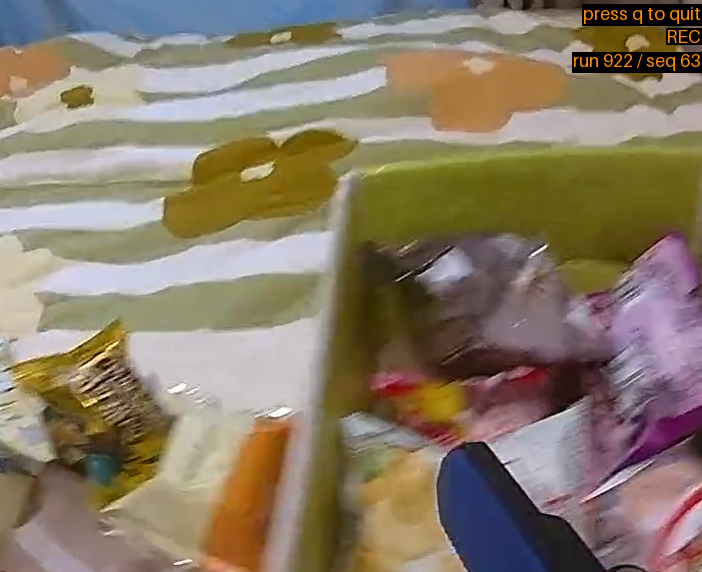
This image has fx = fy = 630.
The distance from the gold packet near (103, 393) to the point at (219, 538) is 4.4 inches.
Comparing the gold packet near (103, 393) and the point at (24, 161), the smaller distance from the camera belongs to the gold packet near (103, 393).
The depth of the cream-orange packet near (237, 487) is 12.6 inches.
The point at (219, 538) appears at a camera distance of 12.3 inches.
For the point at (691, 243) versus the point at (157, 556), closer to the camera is the point at (157, 556).
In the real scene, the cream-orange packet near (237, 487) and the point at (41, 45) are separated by 51.3 inches, point to point.
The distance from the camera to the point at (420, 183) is 15.1 inches.
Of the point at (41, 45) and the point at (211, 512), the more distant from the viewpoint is the point at (41, 45).
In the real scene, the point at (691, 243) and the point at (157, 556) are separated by 15.5 inches, point to point.
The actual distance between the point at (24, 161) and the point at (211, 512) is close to 36.2 inches.
